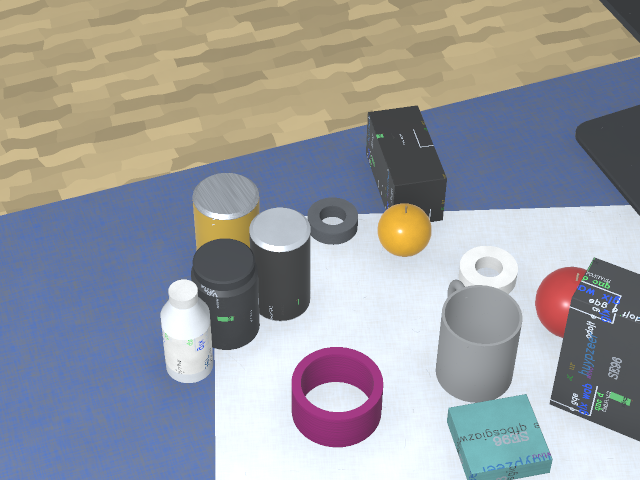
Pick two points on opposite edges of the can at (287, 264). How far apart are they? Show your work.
Real size ~ 5.9 cm
Endpoints: (257, 264), (310, 264)
Size in the image = 310 - 257 = 53 px
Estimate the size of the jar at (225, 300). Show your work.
Real size ~ 12.4 cm
Endpoints: (222, 239), (228, 349)
Size in the image = sqrt((228 - 222)**2 + (349 - 239)**2) = 110 px
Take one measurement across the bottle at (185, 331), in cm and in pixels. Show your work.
Real size ~ 5.1 cm
Endpoints: (162, 333), (210, 329)
Size in the image = sqrt((210 - 162)**2 + (333 - 329)**2) = 48 px
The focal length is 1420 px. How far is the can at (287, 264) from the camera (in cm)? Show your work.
Distance from the camera = focal length * real size / size in the image = 1420 * 5.9 / 53 = 158.1 cm
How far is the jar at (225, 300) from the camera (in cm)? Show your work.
Distance from the camera = focal length * real size / size in the image = 1420 * 12.4 / 110 = 160.1 cm
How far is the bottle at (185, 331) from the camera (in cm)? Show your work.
Distance from the camera = focal length * real size / size in the image = 1420 * 5.1 / 48 = 150.9 cm
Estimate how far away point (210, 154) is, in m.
2.903
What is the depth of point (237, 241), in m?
1.523
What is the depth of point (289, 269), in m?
1.529
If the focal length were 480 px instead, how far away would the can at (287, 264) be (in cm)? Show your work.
Distance from the camera = focal length * real size / size in the image = 480 * 5.9 / 53 = 53.4 cm
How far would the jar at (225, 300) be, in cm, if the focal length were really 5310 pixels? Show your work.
Distance from the camera = focal length * real size / size in the image = 5310 * 12.4 / 110 = 598.6 cm
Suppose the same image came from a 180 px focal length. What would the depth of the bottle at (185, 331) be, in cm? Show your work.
Distance from the camera = focal length * real size / size in the image = 180 * 5.1 / 48 = 19.1 cm
